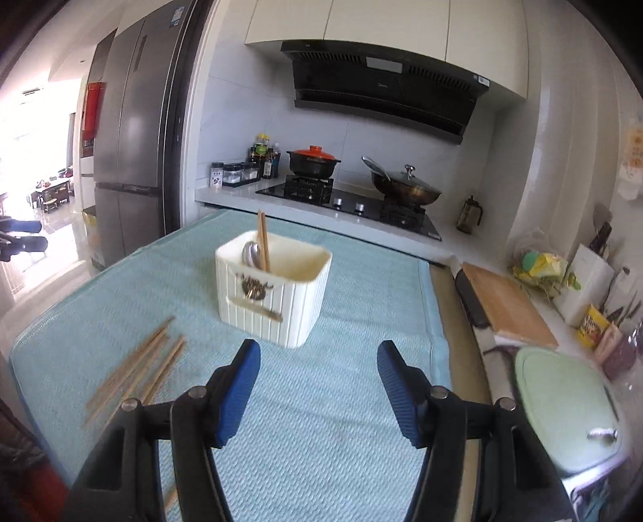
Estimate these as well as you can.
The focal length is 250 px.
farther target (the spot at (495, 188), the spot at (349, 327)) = The spot at (495, 188)
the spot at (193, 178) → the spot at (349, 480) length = 107.1 centimeters
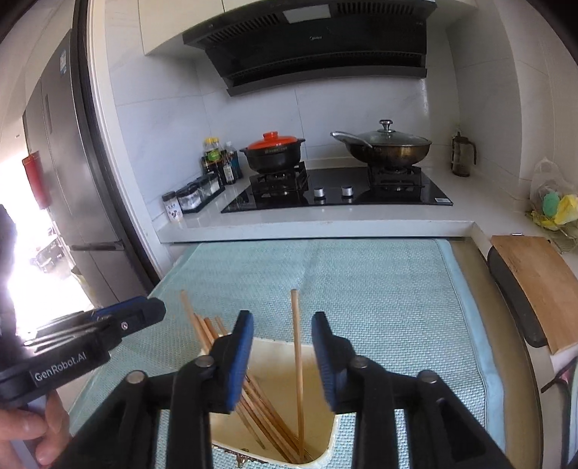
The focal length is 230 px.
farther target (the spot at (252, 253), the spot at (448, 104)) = The spot at (448, 104)
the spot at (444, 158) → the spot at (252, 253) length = 99.5 centimeters
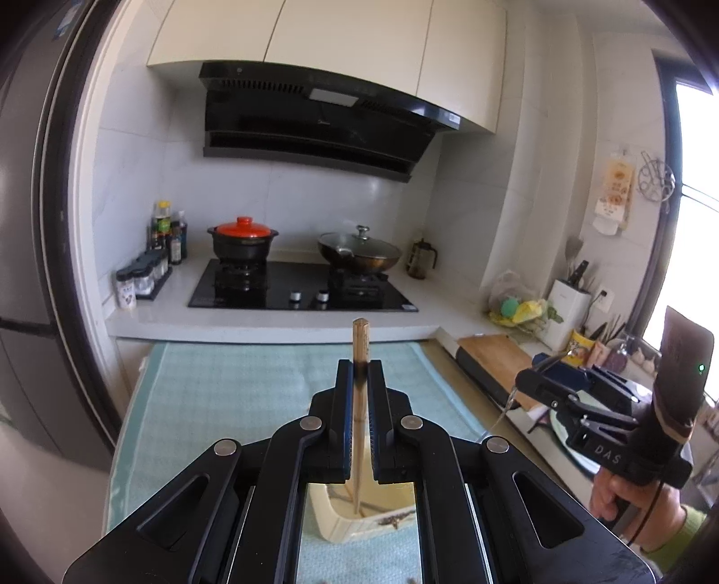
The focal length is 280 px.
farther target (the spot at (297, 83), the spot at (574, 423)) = The spot at (297, 83)
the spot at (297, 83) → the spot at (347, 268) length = 64.4 centimeters
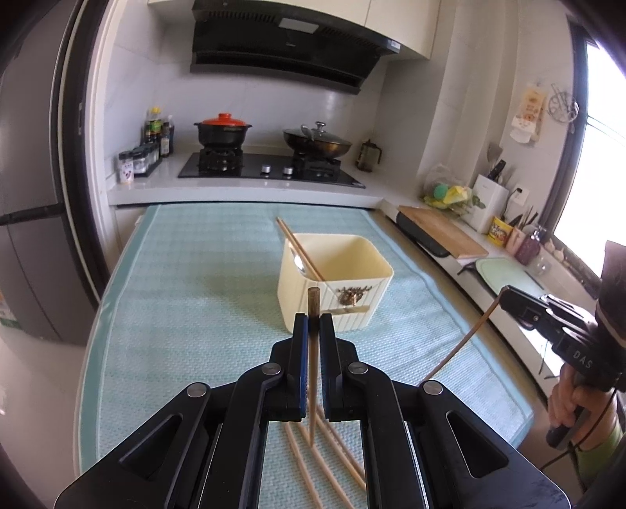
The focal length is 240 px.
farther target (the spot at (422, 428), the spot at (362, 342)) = The spot at (362, 342)
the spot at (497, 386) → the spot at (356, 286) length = 39.3 centimeters
